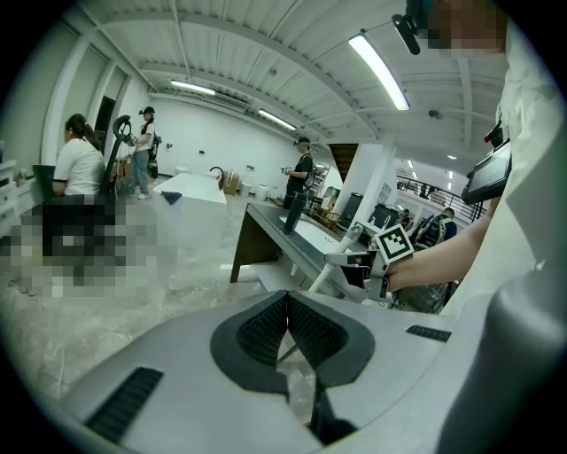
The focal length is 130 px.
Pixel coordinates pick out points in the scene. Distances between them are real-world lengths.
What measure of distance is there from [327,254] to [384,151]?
327.0cm

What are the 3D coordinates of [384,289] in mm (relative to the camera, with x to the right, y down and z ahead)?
(213, 136, 233)

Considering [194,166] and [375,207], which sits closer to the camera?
[375,207]

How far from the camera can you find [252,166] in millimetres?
4483

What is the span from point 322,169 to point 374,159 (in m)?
2.580

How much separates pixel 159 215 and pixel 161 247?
0.353 metres

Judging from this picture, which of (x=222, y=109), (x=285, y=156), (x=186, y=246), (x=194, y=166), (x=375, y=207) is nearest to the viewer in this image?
(x=186, y=246)

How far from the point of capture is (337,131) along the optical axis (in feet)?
10.775

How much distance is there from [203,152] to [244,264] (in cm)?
424.2

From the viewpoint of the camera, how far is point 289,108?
2821 millimetres

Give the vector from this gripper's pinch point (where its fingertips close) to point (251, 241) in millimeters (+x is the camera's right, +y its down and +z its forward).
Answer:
(-266, 68, 908)

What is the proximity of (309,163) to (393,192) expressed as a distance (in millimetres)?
4568

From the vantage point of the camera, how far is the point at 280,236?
580 mm

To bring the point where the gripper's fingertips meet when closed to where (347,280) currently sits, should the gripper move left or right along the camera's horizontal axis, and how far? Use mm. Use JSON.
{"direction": "right", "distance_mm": 159}

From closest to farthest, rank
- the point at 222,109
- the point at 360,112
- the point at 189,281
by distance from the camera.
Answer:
the point at 189,281, the point at 360,112, the point at 222,109

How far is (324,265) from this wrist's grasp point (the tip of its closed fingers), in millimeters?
352

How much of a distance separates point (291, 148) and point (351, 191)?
2.986m

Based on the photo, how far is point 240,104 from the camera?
2.888 metres

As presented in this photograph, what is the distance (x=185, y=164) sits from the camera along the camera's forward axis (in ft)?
11.299

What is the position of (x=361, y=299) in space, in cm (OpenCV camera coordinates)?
(21.0, 20.2, 31.3)

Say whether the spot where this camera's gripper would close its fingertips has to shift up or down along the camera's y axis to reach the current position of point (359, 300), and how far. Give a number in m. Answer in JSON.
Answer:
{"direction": "down", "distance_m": 0.147}

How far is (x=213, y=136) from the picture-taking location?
346.7cm

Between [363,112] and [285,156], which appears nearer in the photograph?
[363,112]

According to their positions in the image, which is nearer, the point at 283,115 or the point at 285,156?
the point at 283,115

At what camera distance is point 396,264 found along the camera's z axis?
21.9 centimetres

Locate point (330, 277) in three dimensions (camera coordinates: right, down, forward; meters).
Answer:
(0.136, 0.155, 0.374)

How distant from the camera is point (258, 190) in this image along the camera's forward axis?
15.366ft
